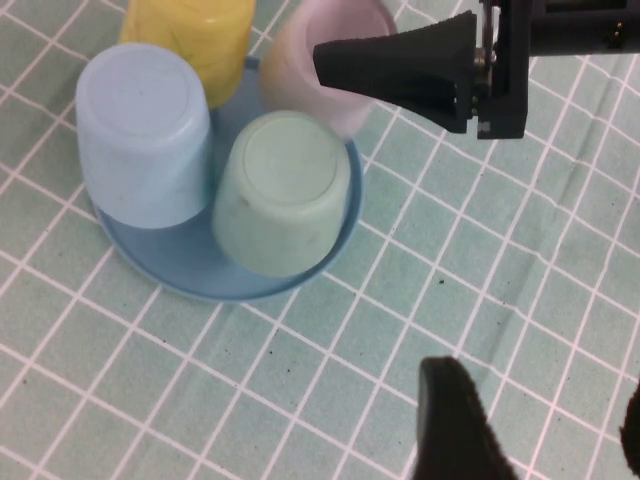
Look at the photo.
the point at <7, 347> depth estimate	375 mm
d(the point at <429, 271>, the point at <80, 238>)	238 mm
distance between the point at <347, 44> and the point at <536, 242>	249 mm
